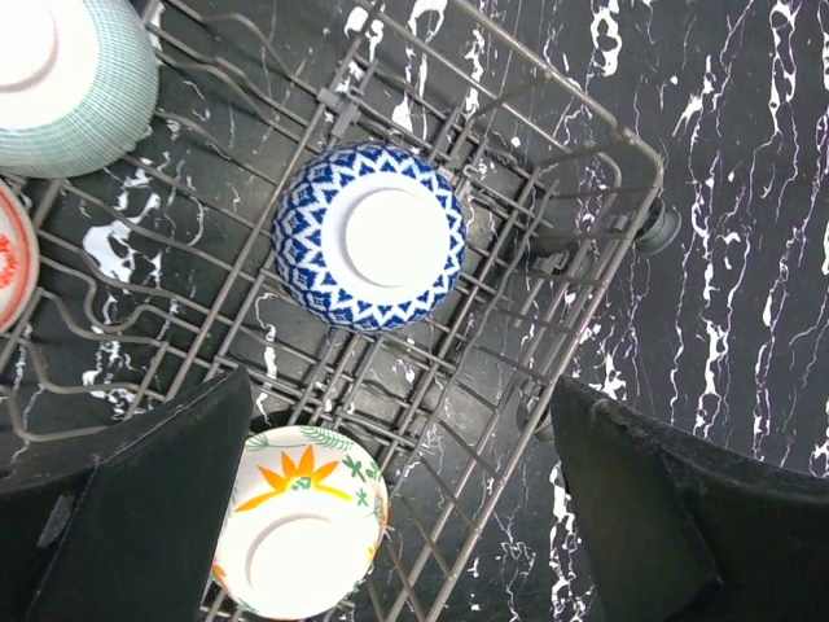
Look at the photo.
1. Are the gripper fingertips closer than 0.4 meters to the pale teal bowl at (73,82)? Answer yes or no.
Yes
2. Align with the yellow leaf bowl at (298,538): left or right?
left
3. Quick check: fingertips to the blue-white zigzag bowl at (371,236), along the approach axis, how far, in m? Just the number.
0.11
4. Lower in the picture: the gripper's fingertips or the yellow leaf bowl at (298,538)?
The yellow leaf bowl at (298,538)
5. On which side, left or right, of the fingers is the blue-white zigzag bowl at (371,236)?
left
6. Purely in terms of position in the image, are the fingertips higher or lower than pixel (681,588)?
Higher
